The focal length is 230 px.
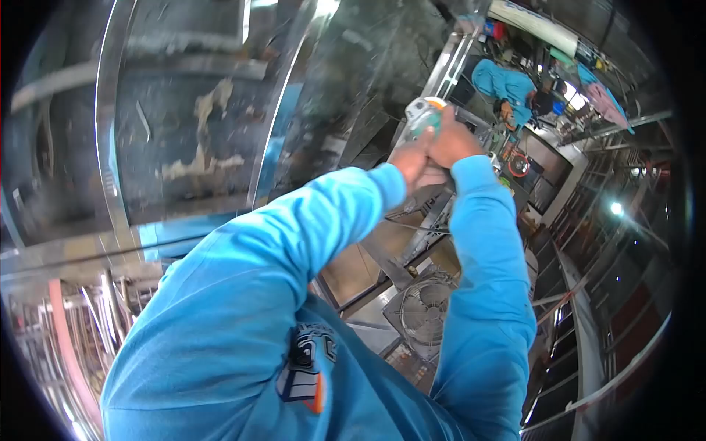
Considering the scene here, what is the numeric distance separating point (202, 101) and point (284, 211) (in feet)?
0.59

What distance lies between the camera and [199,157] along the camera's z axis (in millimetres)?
268

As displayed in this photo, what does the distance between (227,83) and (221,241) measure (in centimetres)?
19.4

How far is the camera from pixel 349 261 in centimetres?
191.6

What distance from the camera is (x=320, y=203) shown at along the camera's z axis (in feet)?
0.94

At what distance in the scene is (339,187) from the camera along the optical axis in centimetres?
31.8

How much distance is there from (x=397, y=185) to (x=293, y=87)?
0.21 m

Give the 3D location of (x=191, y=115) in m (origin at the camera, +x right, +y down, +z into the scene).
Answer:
(-0.187, -0.121, 0.221)

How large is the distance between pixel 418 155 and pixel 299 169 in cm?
21.2

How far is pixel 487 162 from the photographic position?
274mm

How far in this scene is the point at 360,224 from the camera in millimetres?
315

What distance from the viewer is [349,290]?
1781 mm

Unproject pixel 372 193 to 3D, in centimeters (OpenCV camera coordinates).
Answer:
(4.5, -2.5, 31.5)

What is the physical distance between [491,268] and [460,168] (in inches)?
5.87

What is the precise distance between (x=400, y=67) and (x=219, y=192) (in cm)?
139.5

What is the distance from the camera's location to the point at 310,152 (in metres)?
0.40

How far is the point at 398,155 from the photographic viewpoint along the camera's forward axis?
347 millimetres

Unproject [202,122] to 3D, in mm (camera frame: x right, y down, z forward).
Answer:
(-179, -117, 239)
